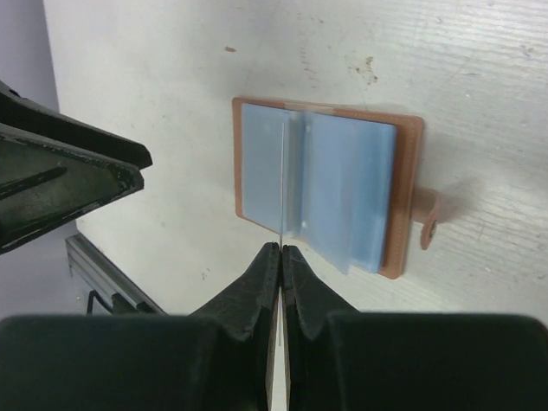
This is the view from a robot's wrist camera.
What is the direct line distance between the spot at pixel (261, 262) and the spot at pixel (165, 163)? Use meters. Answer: 0.322 meters
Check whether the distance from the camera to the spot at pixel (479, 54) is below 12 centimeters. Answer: no
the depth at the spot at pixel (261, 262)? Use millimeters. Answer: 118 millimeters
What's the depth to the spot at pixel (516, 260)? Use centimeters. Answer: 19.3 centimeters
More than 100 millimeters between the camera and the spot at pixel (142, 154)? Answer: yes
